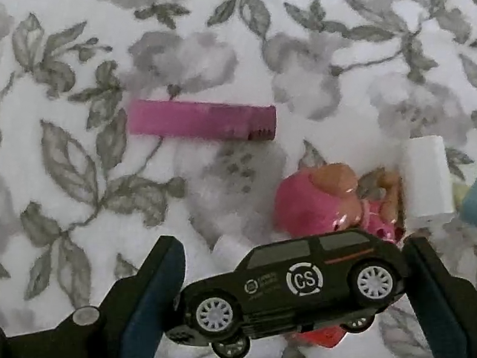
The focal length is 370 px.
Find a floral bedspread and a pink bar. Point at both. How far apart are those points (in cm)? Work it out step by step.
Floral bedspread: at (49, 33), depth ≈ 20.0 cm
Pink bar: at (200, 120), depth ≈ 19.5 cm
Offset in the image plane ≈ 12.6 cm
Depth offset = 20.0 - 19.5 = 0.5 cm
Straight-line distance = √(offset in the image plane² + depth offset²) = √(12.6² + 0.5²) = 12.6 cm
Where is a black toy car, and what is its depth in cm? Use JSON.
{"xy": [292, 284], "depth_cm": 9.5}
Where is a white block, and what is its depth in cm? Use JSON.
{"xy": [427, 181], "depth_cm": 17.8}
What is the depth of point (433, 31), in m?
0.27
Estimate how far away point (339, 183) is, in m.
0.17
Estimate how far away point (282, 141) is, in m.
0.21
